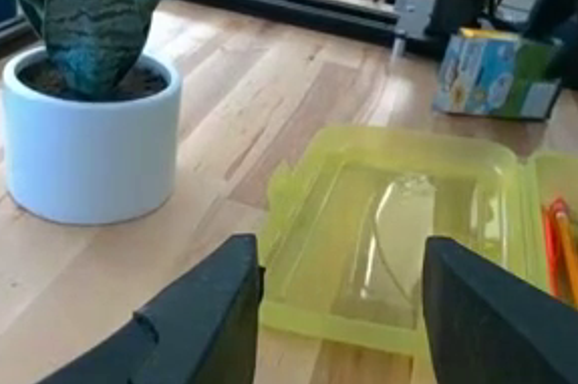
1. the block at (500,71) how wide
Just about 10.8 centimeters.
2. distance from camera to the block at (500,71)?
I'd estimate 56.3 centimeters.
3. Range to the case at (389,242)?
39.4 centimeters or so.
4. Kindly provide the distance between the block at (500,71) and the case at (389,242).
roughly 24.3 centimeters
